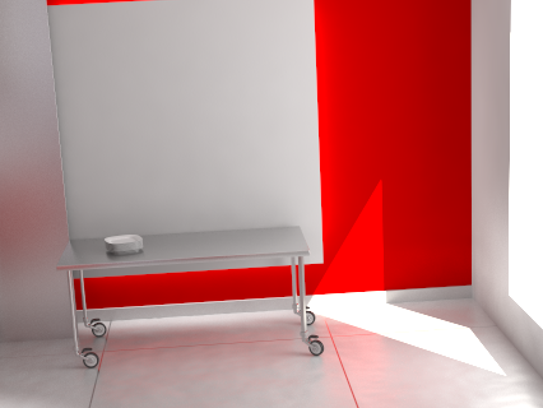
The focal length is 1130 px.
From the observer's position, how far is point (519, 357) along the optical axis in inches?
270

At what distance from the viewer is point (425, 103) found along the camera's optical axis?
7883mm

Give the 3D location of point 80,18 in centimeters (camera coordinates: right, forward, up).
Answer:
(-122, 733, 118)

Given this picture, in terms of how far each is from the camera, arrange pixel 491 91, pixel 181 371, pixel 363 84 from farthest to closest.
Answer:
pixel 363 84 > pixel 491 91 > pixel 181 371

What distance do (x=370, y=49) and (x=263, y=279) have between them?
1771mm

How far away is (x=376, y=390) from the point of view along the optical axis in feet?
21.0

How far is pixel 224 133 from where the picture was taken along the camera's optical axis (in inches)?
296

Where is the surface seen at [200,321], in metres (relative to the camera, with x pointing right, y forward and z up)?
(-0.50, 7.89, -0.83)

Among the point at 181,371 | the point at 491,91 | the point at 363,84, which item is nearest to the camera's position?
the point at 181,371

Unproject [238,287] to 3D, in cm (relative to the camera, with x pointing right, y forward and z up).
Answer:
(-23, 805, -60)

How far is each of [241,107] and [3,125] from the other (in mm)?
1551

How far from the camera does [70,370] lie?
7008mm

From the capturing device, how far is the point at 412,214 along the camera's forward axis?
26.4 ft

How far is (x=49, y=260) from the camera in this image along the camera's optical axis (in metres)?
7.55

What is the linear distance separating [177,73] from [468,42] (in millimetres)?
2007

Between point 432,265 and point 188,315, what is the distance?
5.88 ft

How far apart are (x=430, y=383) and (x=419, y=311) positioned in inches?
56.0

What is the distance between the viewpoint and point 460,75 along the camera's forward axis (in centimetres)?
786

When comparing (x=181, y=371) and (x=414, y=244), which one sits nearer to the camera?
(x=181, y=371)

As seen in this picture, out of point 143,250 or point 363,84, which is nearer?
point 143,250

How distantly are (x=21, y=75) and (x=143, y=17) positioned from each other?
0.87m

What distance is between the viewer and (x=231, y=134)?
7.54 metres

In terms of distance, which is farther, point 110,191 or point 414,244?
point 414,244
